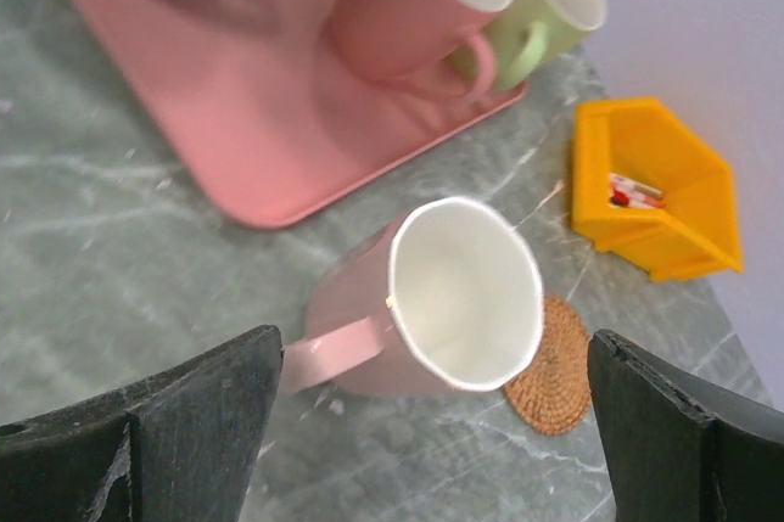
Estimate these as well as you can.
To place a cup beside the woven-textured disc located at (546, 391) on the side away from the pale pink cup located at (424, 308), should it go left or right of the woven-textured disc located at (546, 391) in the image? Answer: right
Asked to hand over the right-hand one of the two as seen in the picture, which would you give, the woven-textured disc located at (546, 391) or the pale pink cup located at (424, 308)? Answer: the woven-textured disc
